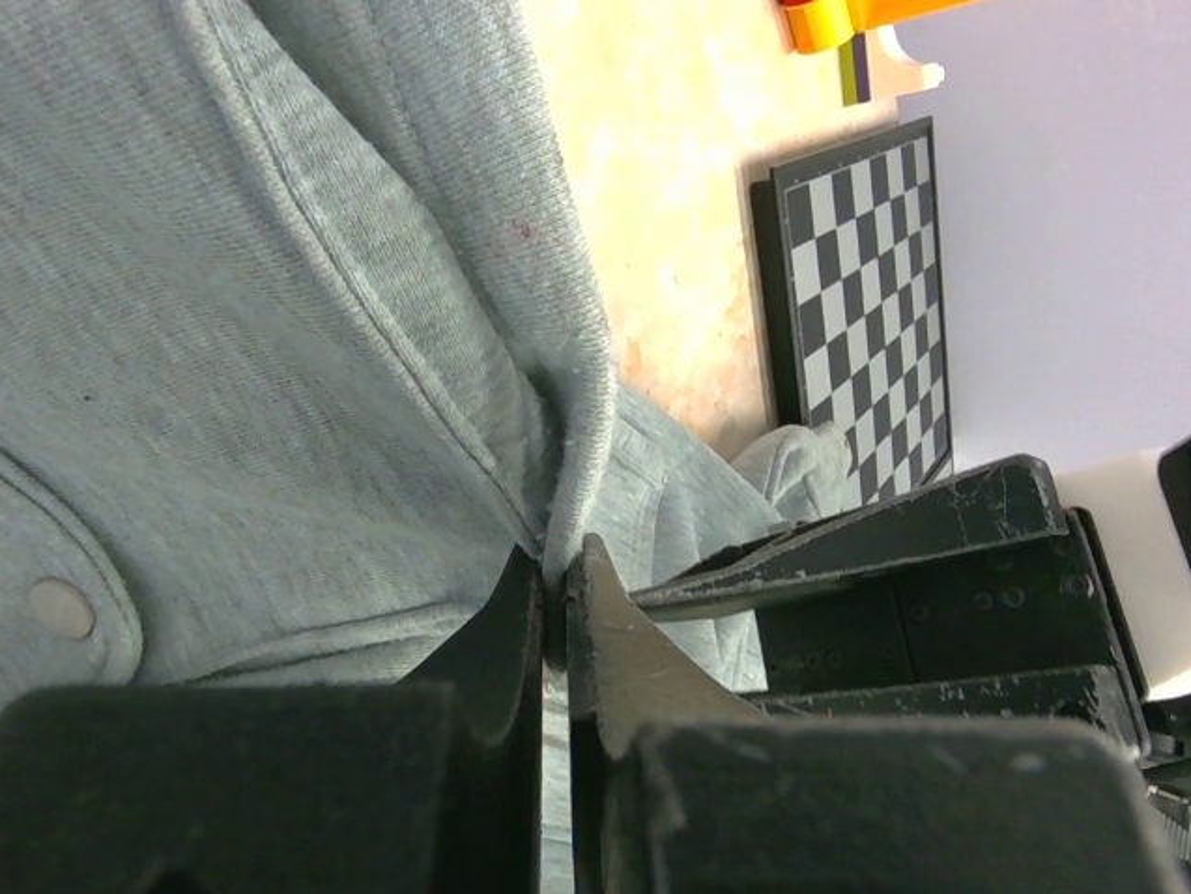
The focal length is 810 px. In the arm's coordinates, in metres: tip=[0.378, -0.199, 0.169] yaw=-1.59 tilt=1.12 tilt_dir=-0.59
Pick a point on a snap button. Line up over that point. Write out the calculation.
Snap button: pixel (62, 608)
Going straight down, the gripper lands at: (475, 542)
Offset right in the picture ≈ -0.052 m
Offset up in the picture ≈ -0.018 m
Picture right, in the arm's axes = (cos(yaw), sin(yaw)) = (cos(-1.59), sin(-1.59)) = (-0.019, -1.000)
Picture up, in the arm's axes = (-sin(yaw), cos(yaw)) = (1.000, -0.019)
Move = offset right × picture right + offset up × picture up = -0.052 × (-0.019, -1.000) + (-0.018) × (1.000, -0.019) = (-0.017, 0.052) m
New position = tip + move = (0.378, -0.199) + (-0.017, 0.052) = (0.361, -0.147) m
Length of the move = √((-0.017)² + 0.052²) = 0.055 m
Lined up before the move (within 0.02 m)? 0.055 ≥ 0.02, so no
